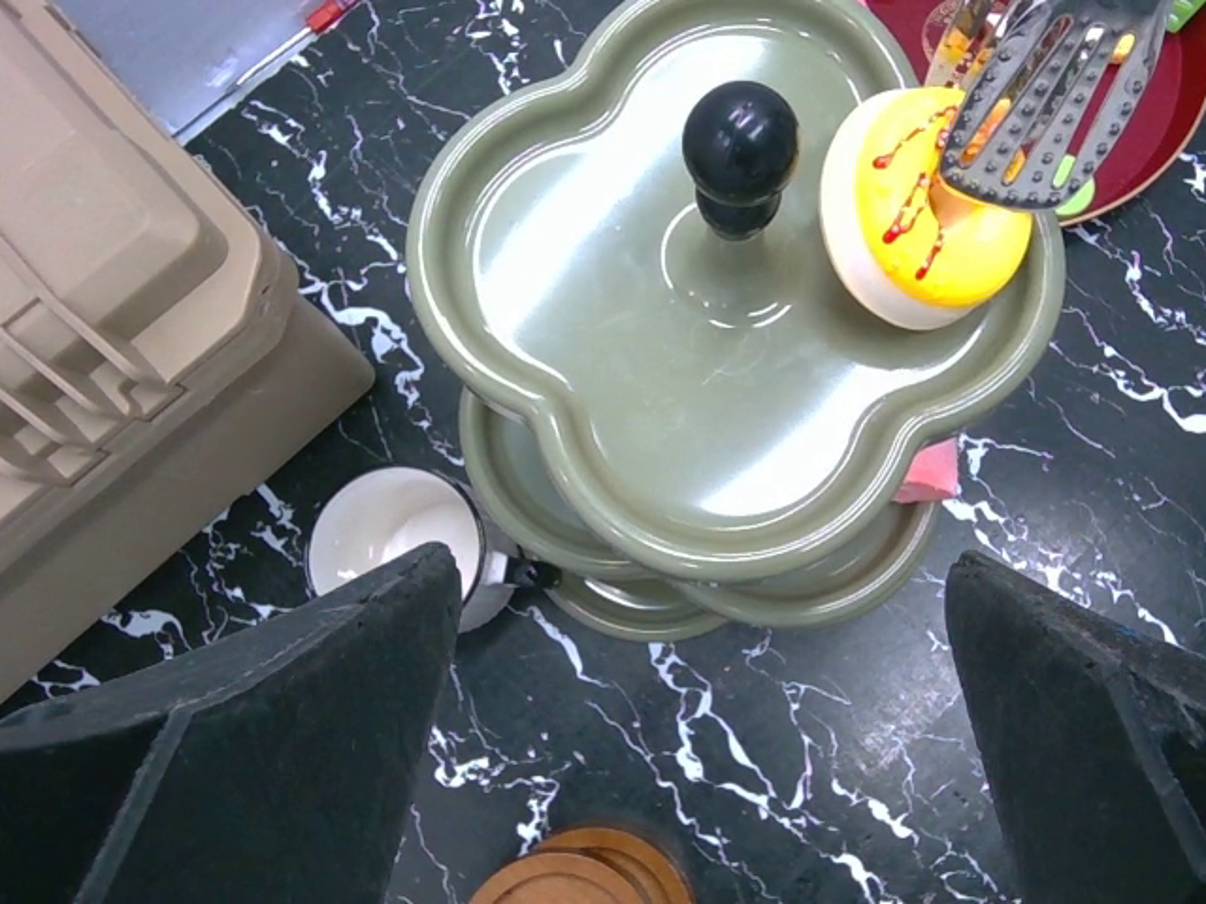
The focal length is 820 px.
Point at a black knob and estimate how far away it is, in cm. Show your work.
Location: (741, 130)
Edges: (684, 161), (796, 161)
Size in pixels = 796 - 684 = 112 px
Physical size ≈ 2.7 cm
Depth = focal length · physical size / size in pixels = 820 · 2.7 / 112 = 19.8 cm
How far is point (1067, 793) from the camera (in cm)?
9.9
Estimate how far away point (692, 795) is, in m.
0.466
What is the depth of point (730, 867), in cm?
45.9
